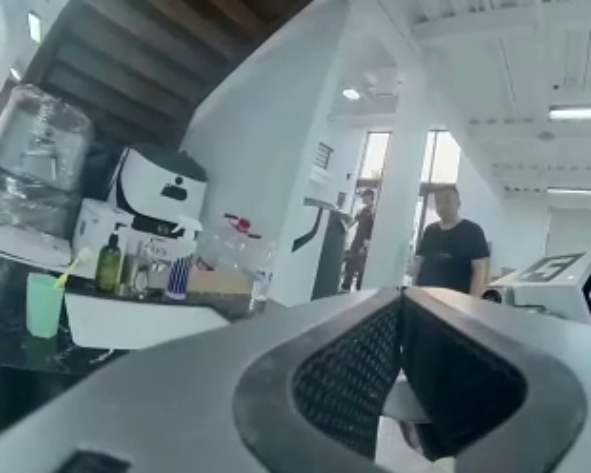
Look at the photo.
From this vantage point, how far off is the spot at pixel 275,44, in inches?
78.6 inches

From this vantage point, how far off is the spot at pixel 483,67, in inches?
73.1 inches

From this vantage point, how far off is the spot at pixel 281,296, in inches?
72.9 inches

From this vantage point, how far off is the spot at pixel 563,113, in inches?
60.4 inches

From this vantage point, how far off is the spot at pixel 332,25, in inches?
62.1 inches

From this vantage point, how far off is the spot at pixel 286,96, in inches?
68.7 inches

